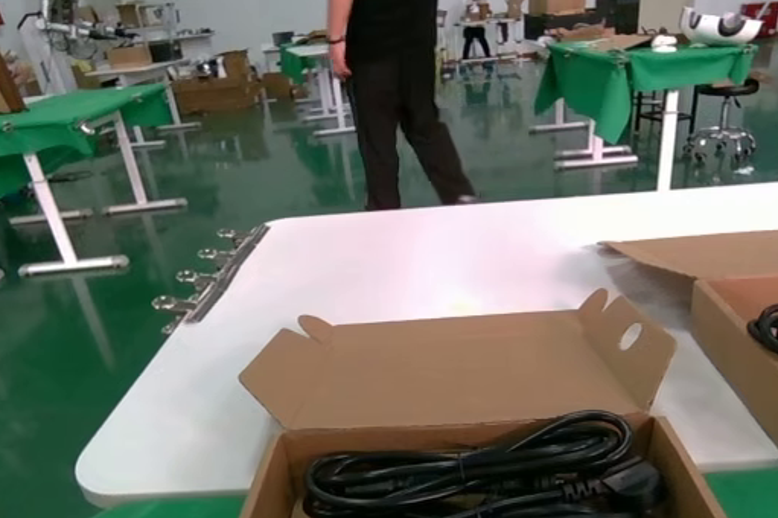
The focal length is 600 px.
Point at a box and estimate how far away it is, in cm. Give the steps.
Location: (557, 0)
Opposite edges: (528, 4), (584, 0)
Size in pixels = √((584 − 528)² + (4 − 0)²) = 56 px
Actual size ≈ 41.0 cm
Depth = focal length × actual size ÷ size in pixels = 600 × 41.0 ÷ 56 = 439.3 cm
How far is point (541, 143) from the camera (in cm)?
408.8
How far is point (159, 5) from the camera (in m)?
5.75
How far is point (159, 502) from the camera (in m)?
0.39
